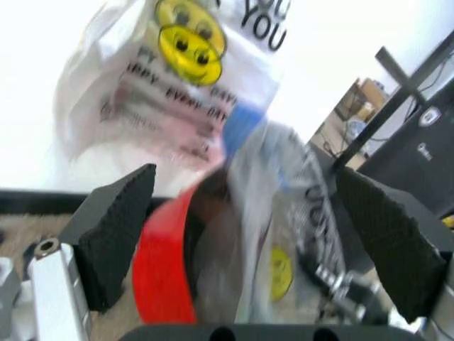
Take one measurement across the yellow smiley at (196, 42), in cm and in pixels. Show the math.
Real size: about 9.9 cm
Edges: (159, 42), (225, 42)
Size in pixels = 225 - 159 = 66 px
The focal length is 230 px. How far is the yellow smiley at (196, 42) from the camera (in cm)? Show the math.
Distance = focal length * real size / size in pixels = 230 * 9.9 / 66 = 34.5 cm
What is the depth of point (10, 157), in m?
0.367
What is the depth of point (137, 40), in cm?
31.7
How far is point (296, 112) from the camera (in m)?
0.623
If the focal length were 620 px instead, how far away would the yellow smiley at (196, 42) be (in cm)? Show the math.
Distance = focal length * real size / size in pixels = 620 * 9.9 / 66 = 93.0 cm
